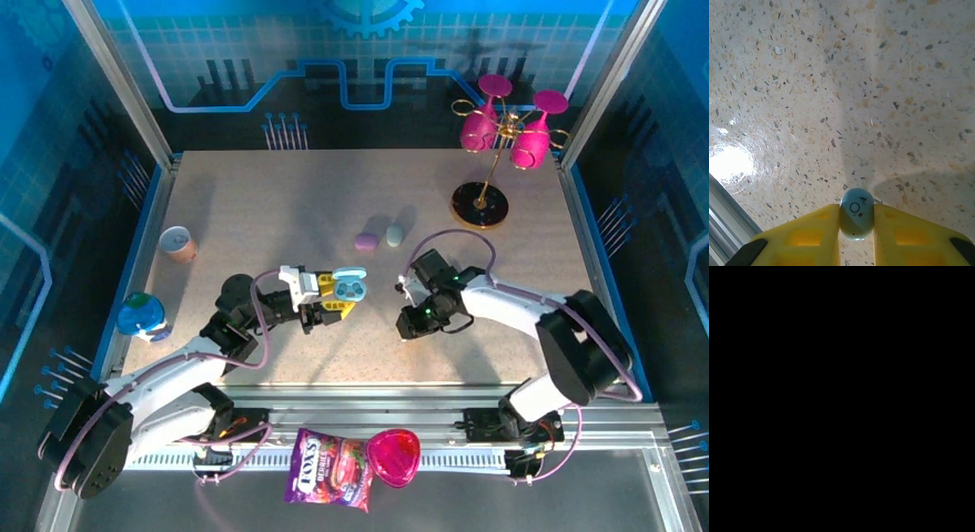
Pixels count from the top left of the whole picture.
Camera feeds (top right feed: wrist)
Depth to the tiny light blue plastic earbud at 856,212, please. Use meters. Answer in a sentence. In this image, the depth of the tiny light blue plastic earbud at 856,212 is roughly 0.09 m.
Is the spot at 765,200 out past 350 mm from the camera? no
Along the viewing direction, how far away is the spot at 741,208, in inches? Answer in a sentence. The spot at 741,208 has a depth from the camera of 7 in.
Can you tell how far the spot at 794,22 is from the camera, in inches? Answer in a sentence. The spot at 794,22 sits 4 in from the camera.
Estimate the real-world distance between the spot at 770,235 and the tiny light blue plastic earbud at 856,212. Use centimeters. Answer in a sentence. Measured in 3D, the distance from the spot at 770,235 to the tiny light blue plastic earbud at 856,212 is 3 cm.
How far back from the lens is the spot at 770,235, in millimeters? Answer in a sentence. The spot at 770,235 sits 67 mm from the camera.
